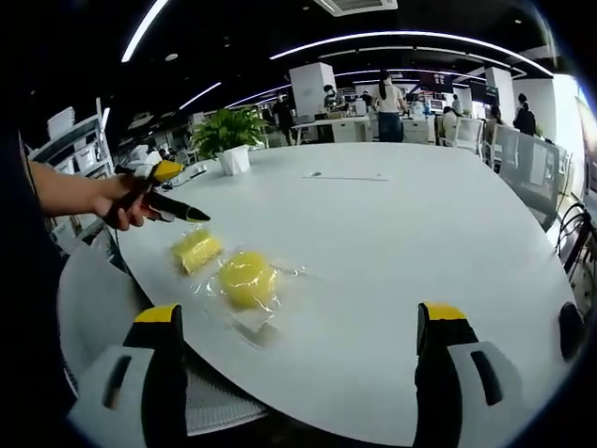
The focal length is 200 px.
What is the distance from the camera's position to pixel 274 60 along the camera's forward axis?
365.5 cm

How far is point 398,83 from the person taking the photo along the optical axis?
440.6 cm

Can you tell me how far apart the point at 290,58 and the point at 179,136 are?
4002mm

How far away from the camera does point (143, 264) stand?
1.223 ft

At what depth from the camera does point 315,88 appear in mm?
4526

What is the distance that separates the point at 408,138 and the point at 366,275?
3050mm

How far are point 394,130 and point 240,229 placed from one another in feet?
8.798

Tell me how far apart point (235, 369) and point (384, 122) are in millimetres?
2911

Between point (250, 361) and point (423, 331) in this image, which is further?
point (250, 361)

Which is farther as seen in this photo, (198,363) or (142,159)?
(142,159)

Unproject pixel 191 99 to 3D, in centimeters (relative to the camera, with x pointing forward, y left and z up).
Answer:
(440.8, 321.8, 369.8)

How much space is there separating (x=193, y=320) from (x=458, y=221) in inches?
19.37

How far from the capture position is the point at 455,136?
1.583 m

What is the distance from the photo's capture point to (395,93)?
203.2 cm

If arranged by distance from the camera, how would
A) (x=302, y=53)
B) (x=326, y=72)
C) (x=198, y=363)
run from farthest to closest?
(x=326, y=72) > (x=302, y=53) > (x=198, y=363)

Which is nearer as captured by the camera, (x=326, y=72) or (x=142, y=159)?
(x=142, y=159)

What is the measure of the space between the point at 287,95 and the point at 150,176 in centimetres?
611.0

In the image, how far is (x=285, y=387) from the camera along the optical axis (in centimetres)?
14.4

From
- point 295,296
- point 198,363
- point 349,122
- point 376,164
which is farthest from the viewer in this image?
point 349,122

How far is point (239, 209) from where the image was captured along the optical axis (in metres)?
0.532

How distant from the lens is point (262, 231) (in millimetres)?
410

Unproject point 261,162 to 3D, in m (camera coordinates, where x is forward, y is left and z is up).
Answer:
(1.034, 0.201, 0.336)

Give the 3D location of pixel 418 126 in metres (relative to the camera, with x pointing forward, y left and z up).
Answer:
(2.326, -1.819, 1.466)
